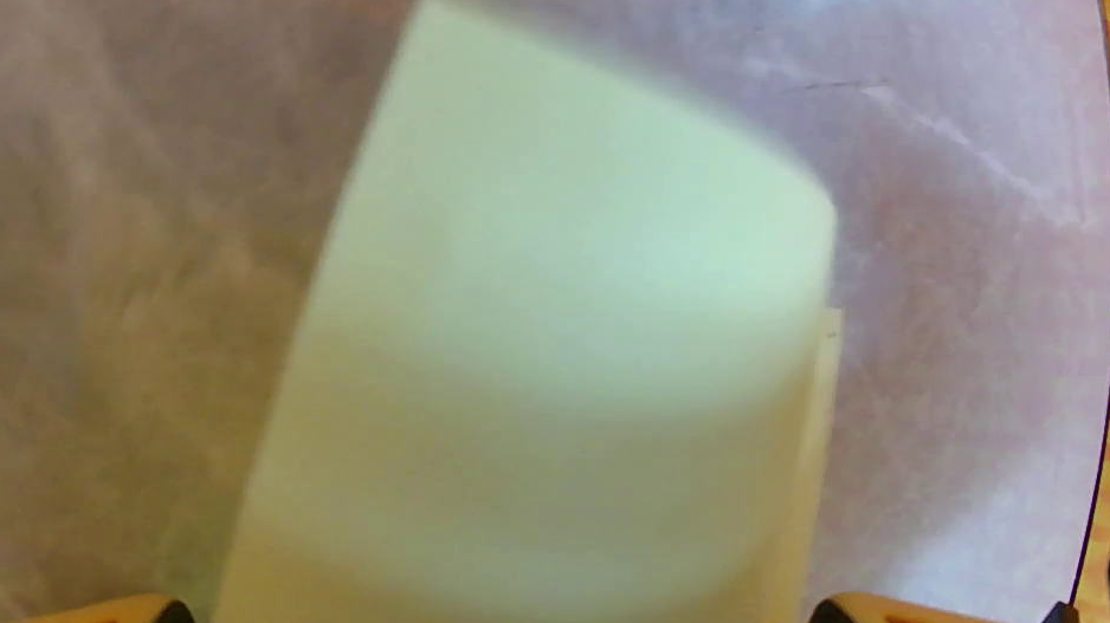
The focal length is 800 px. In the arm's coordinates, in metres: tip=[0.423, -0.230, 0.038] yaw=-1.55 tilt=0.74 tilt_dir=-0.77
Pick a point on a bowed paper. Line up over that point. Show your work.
Bowed paper: pixel (530, 342)
Going straight down, the gripper lands at: (342, 550)
Offset right in the picture ~ 0.035 m
Offset up in the picture ~ 0.030 m
Picture right, in the arm's axes = (cos(yaw), sin(yaw)) = (cos(-1.55), sin(-1.55)) = (0.021, -1.000)
Picture up, in the arm's axes = (-sin(yaw), cos(yaw)) = (1.000, 0.021)
Move = offset right * picture right + offset up * picture up = 0.035 * (0.021, -1.000) + 0.030 * (1.000, 0.021) = (0.031, -0.034) m
Goal = tip + move = (0.423, -0.230) + (0.031, -0.034) = (0.454, -0.264) m
Length of the move = sqrt(0.031**2 + (-0.034)**2) = 0.046 m
Lined up to begin with (within 0.02 m)? 0.046 >= 0.02, so no
